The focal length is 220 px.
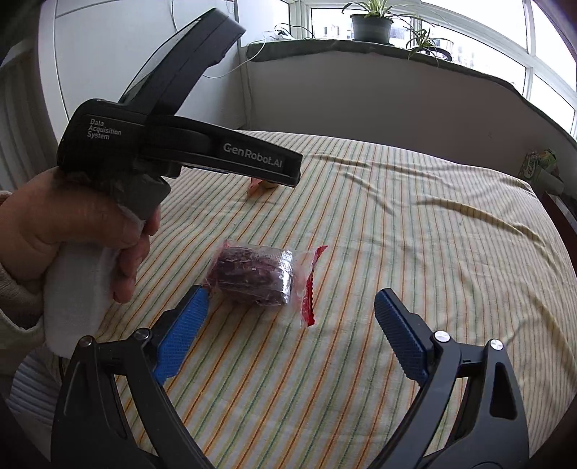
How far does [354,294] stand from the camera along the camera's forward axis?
5.39 inches

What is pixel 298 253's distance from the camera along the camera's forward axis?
164 mm

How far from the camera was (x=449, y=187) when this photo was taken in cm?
22.1

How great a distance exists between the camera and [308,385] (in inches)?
3.82

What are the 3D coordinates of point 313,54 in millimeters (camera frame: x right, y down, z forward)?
(76, -547, 543)

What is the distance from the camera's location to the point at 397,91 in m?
0.527

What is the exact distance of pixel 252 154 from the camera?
10.8 centimetres

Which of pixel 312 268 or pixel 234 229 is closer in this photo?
pixel 312 268

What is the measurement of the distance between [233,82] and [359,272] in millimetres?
779

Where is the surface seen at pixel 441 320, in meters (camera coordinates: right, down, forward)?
(0.101, 0.062, 0.114)

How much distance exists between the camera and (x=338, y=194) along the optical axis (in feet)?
0.711

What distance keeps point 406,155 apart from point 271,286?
274 millimetres

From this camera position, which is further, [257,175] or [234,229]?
[234,229]

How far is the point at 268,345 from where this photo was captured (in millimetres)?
115

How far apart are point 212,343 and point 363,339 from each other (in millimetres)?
90

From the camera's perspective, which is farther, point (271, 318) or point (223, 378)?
point (271, 318)

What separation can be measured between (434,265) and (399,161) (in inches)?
6.67
